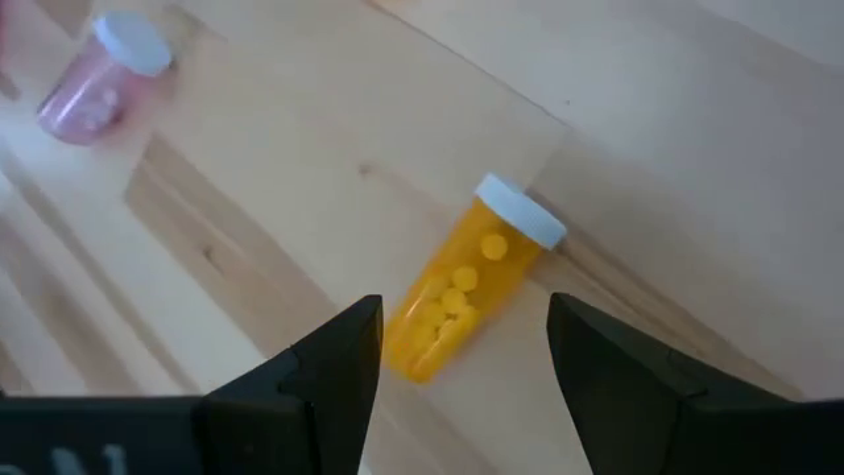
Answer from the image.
end-effector offset to the pink bottle at (104, 77) ... Left: 0.154 meters, up: 0.058 meters, forward: 0.104 meters
